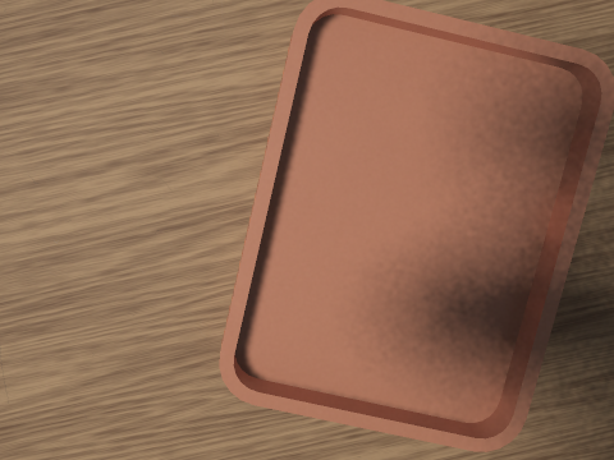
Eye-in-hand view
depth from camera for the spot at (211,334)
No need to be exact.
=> 33cm
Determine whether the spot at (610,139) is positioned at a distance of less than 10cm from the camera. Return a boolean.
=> false
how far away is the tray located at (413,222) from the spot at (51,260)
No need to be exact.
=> 16cm
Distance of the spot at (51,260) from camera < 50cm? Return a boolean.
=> true
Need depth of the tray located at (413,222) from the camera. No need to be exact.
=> 32cm
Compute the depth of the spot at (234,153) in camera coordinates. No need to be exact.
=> 32cm
